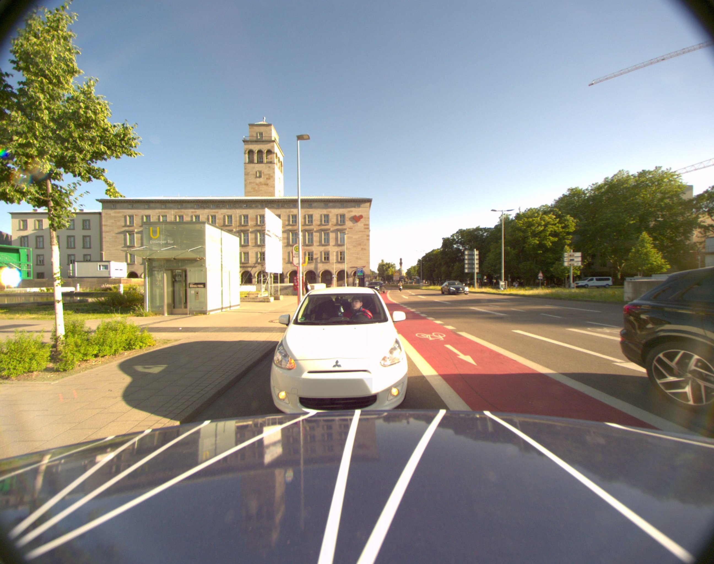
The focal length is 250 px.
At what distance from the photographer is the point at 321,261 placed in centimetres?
5594

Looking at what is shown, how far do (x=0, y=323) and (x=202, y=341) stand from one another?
9619 millimetres

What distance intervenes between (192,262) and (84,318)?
5034 mm

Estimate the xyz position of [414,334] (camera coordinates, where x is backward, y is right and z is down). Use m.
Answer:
(-7.83, 1.77, 1.55)

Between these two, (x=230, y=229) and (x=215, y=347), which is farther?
(x=230, y=229)

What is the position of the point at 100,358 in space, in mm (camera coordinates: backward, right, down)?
(-4845, -4991, 1431)

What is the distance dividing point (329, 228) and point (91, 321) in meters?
47.9

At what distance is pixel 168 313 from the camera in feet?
38.1

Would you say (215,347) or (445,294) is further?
(445,294)

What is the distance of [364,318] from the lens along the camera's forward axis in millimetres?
4549

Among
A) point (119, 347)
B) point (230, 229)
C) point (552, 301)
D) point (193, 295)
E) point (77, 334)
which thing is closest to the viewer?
point (119, 347)

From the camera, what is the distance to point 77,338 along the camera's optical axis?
571 cm

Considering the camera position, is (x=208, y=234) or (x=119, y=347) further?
(x=208, y=234)

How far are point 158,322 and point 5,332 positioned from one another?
3.76 m

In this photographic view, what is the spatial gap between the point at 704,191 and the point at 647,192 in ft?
35.9

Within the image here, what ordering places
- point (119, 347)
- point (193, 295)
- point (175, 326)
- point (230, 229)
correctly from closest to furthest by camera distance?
point (119, 347) → point (175, 326) → point (193, 295) → point (230, 229)

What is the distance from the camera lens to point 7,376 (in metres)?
3.84

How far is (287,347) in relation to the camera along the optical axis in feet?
10.2

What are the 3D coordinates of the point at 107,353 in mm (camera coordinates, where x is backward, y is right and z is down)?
(-4968, -4975, 1355)

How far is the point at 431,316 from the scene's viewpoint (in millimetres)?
11594

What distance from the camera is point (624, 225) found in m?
49.4

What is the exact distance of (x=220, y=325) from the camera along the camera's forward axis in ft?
30.3

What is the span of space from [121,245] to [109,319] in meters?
61.4
